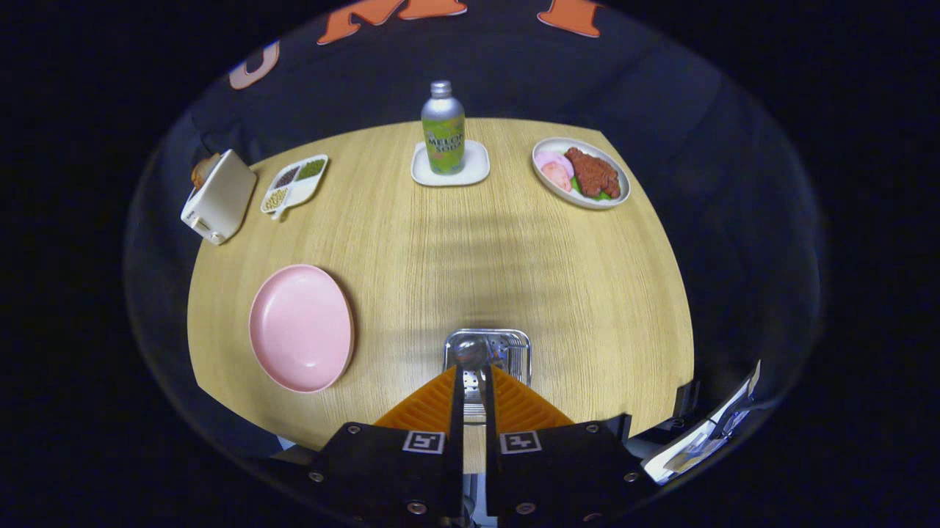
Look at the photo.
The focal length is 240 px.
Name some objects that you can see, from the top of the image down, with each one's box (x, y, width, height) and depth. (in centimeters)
green melon soda bottle: [421, 80, 44, 95], 25.3 cm
white divided dish: [532, 137, 100, 73], 41.8 cm
white divided dish: [411, 140, 79, 46], 39.5 cm
brown fried meat: [565, 147, 56, 52], 36.8 cm
white divided dish: [260, 154, 68, 67], 35.7 cm
pink oval plate: [249, 265, 104, 128], 27.9 cm

